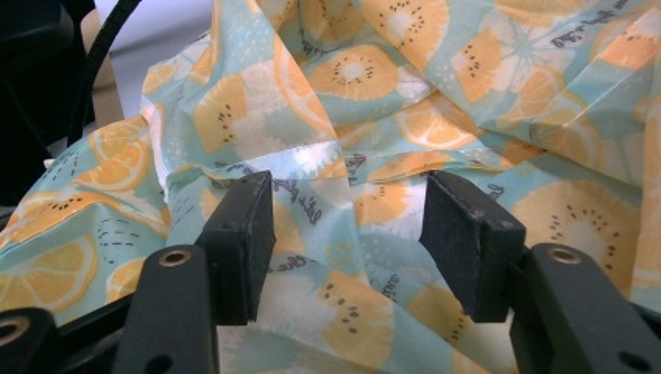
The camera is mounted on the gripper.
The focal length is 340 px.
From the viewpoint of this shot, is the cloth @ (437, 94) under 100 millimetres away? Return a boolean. false
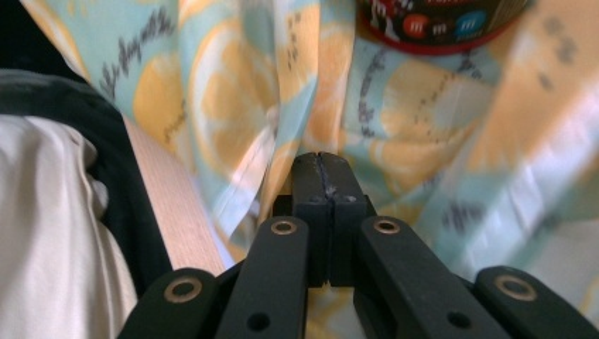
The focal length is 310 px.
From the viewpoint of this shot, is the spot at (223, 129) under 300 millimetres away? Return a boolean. true
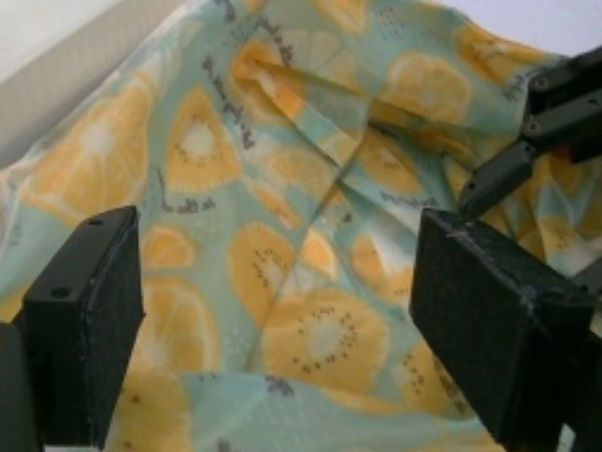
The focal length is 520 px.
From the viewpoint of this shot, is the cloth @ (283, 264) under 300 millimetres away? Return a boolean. true
